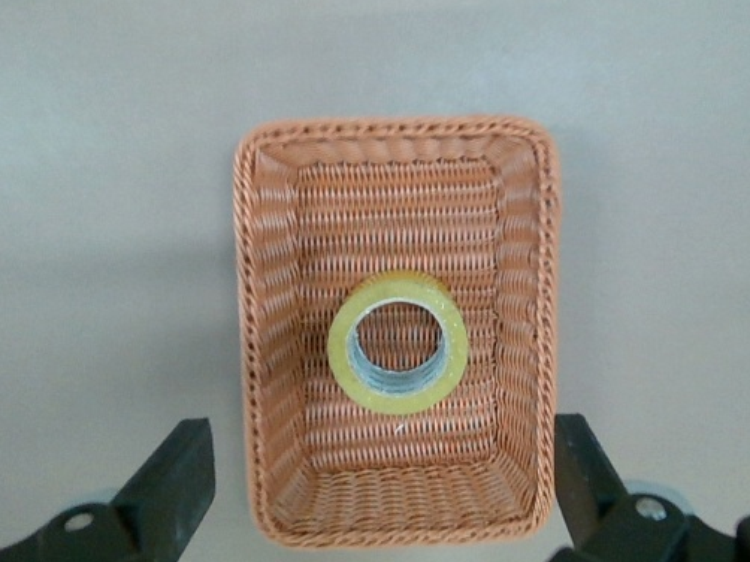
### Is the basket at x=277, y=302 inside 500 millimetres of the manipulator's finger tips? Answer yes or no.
yes

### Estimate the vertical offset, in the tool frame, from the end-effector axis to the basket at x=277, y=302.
47 millimetres down

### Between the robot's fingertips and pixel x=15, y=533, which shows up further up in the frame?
the robot's fingertips

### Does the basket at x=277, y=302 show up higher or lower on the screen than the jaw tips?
higher

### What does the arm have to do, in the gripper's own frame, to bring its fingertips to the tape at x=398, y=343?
7 millimetres left, 89 millimetres down, 326 millimetres forward

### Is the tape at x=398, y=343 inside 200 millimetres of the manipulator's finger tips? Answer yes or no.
no

